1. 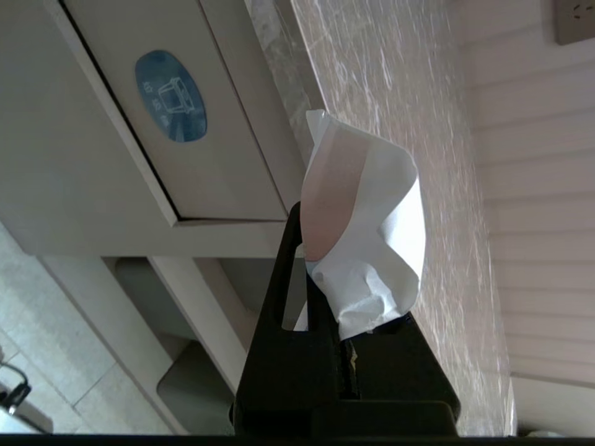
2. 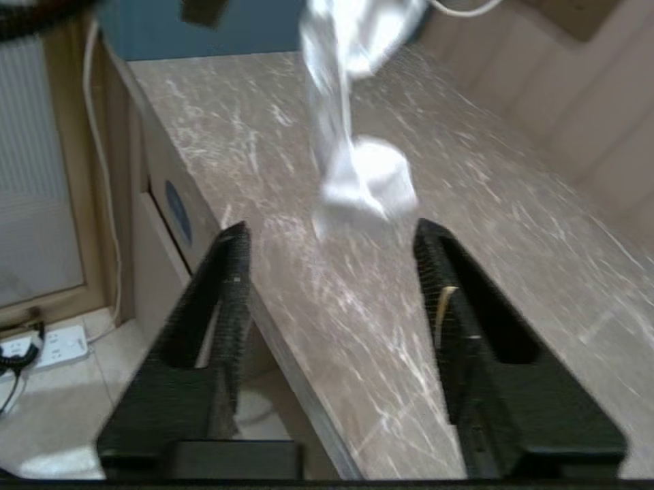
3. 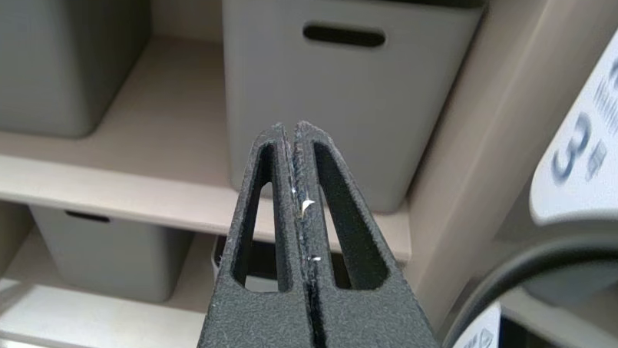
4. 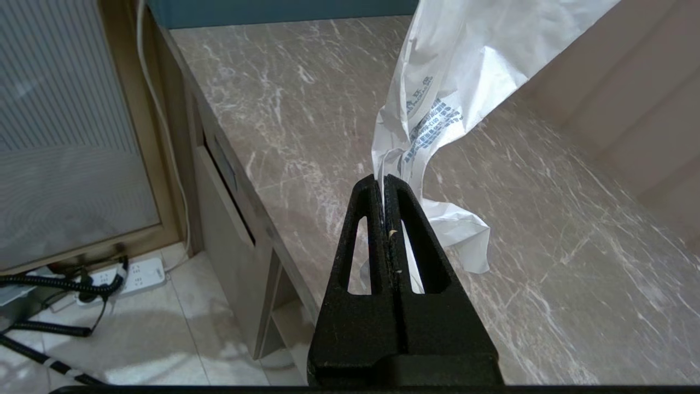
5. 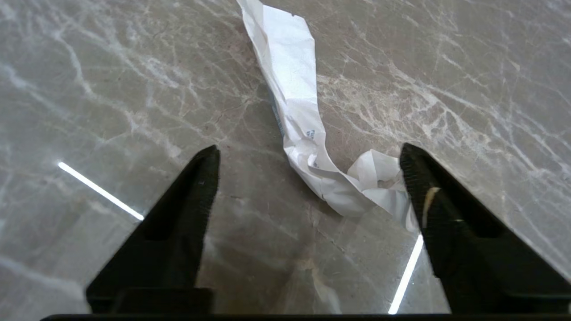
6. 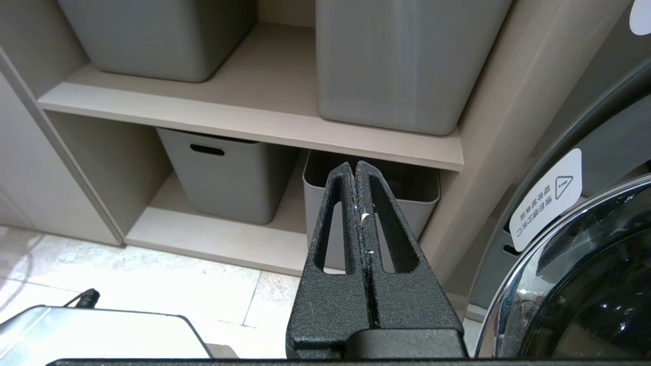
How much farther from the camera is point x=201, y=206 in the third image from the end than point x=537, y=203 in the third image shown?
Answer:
61.6 cm.
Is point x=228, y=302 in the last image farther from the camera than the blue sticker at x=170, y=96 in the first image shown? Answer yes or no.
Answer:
Yes.
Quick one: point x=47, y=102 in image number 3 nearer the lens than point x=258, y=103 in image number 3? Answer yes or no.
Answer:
No.
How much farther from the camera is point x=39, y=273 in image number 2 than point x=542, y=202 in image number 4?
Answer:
51.0 cm.
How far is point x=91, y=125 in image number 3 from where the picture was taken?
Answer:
70.1 cm.
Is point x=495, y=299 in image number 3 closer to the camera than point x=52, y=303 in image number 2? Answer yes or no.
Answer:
Yes.
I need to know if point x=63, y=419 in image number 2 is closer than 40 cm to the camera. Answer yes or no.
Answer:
No.
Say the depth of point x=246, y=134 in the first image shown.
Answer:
39.8 cm.
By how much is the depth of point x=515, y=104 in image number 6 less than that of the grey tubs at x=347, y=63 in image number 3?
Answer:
12.8 cm.
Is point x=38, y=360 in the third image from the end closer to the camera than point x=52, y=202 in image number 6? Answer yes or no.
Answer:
No.
